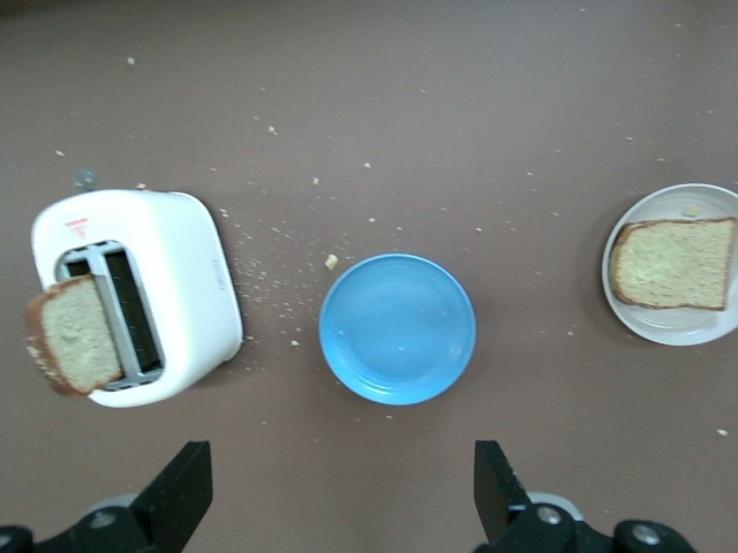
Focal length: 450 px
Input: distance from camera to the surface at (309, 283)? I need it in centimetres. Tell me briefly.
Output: That's 59.2 cm.
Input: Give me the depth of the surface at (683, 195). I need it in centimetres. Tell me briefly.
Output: Estimated at 53.9 cm.
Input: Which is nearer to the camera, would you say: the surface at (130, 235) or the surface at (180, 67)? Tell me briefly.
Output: Going with the surface at (130, 235).
